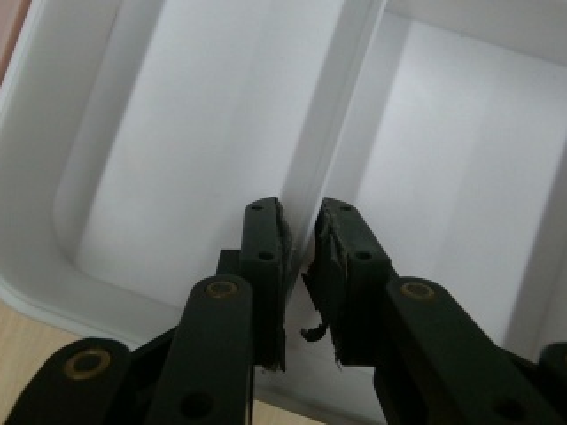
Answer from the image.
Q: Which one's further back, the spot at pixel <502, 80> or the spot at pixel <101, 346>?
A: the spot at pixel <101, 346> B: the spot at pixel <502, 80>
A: B
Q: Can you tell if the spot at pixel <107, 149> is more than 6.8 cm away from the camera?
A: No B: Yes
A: B
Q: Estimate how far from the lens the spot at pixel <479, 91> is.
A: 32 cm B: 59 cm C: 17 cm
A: C
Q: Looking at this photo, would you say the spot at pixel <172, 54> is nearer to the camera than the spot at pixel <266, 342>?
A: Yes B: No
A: B
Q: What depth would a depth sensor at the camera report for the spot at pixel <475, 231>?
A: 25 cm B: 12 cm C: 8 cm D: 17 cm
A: D
